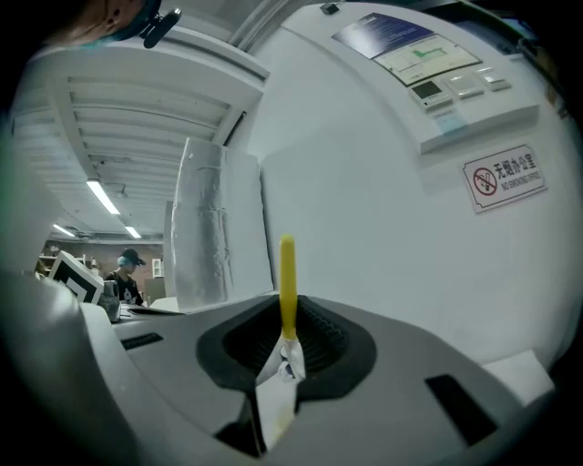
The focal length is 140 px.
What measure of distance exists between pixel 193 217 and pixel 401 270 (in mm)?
628

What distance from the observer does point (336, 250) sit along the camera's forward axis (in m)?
0.396

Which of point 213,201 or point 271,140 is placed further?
point 271,140

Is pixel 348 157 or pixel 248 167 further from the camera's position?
pixel 248 167

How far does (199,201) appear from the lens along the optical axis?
432 millimetres

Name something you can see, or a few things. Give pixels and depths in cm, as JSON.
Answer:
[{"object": "brush", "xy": [288, 282], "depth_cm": 9.9}]

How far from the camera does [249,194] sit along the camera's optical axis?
1.951 ft

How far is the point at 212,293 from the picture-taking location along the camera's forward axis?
15.28 inches

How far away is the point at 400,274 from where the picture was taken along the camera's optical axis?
0.896 ft

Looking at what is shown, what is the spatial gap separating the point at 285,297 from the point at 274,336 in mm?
33

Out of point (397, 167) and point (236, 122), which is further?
point (236, 122)

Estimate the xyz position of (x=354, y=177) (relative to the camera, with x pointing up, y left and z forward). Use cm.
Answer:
(15.6, -18.1, 36.6)

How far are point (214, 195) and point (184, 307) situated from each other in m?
0.401

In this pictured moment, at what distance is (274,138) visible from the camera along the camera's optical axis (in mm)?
644

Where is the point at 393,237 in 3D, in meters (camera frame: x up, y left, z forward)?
(-0.016, -0.247, 0.291)

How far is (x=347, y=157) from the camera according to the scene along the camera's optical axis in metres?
0.381

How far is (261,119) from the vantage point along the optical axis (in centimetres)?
76.8

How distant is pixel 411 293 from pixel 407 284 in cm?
2.4
